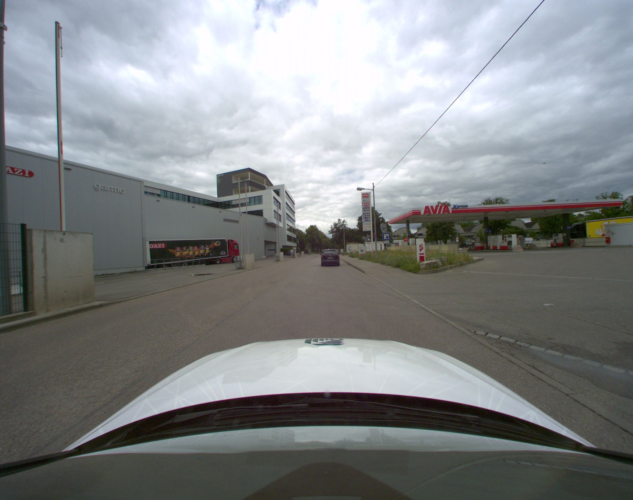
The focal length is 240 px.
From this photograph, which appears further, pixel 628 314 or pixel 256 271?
pixel 256 271

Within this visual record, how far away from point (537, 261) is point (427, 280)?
32.3 feet

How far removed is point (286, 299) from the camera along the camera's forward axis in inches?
290

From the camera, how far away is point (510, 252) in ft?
79.1

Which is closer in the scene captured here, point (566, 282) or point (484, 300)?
point (484, 300)

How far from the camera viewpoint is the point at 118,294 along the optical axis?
29.1 feet

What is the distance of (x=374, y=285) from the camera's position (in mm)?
9863

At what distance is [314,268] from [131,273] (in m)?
18.8

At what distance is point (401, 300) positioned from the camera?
22.2 ft

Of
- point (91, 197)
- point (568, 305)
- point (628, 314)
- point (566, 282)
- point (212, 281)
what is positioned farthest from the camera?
point (91, 197)

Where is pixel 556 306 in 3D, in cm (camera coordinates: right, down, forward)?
(537, 130, 540)

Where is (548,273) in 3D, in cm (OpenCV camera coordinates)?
(964, 104, 1002)

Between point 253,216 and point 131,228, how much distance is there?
2754 cm

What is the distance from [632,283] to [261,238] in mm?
51490

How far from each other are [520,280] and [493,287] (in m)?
1.95

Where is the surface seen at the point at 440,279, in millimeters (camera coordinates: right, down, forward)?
(5119, 1308, 10172)

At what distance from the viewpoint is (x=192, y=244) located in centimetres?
3251

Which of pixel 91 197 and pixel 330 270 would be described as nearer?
pixel 330 270

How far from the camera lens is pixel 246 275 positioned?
15559 mm

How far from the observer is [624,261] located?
12.7 meters

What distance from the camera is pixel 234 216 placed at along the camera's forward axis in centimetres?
4571

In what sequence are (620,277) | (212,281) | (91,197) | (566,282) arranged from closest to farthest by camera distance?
(566,282)
(620,277)
(212,281)
(91,197)

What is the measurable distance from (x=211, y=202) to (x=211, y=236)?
26.8 meters
